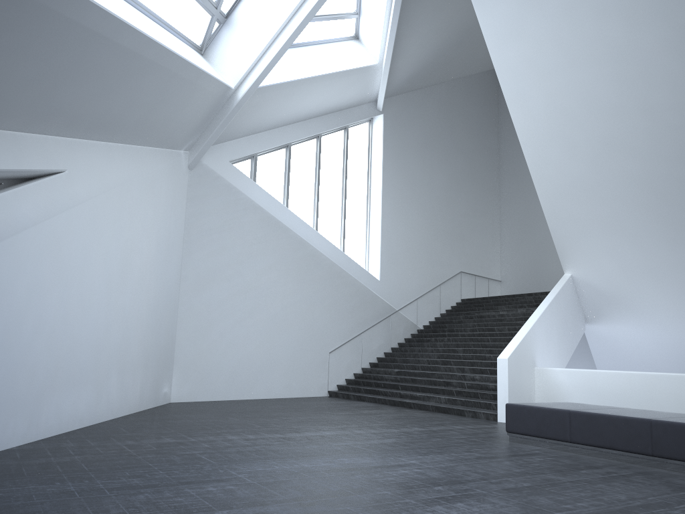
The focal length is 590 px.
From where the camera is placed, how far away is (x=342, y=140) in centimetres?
1992

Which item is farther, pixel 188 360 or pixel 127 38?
pixel 188 360

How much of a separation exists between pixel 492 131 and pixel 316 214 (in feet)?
39.6

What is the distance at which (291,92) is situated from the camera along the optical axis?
50.6 feet

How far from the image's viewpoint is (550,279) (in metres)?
23.9

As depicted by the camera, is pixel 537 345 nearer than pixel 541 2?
No

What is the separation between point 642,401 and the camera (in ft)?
36.8

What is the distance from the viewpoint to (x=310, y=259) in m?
17.4

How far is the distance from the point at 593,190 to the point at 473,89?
526 inches

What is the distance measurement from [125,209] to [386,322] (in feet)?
36.9

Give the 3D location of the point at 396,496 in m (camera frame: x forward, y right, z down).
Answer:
(5.23, 0.47, 2.11)

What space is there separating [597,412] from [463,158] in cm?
1793

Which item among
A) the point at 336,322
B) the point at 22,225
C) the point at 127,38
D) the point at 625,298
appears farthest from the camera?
the point at 336,322

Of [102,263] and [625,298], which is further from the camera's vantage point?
[625,298]

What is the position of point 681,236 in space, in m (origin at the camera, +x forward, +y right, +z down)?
(12.88, 7.36, -0.44)

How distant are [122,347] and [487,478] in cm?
696

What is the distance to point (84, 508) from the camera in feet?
14.8

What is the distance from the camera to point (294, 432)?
920 centimetres

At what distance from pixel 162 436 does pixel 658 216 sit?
1100cm

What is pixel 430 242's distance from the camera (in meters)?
22.3

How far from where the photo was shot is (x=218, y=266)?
589 inches

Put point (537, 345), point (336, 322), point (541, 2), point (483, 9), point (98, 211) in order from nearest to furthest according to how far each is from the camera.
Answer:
point (98, 211) → point (541, 2) → point (483, 9) → point (537, 345) → point (336, 322)

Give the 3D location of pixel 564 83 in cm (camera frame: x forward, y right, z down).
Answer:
(1204, 450, -351)
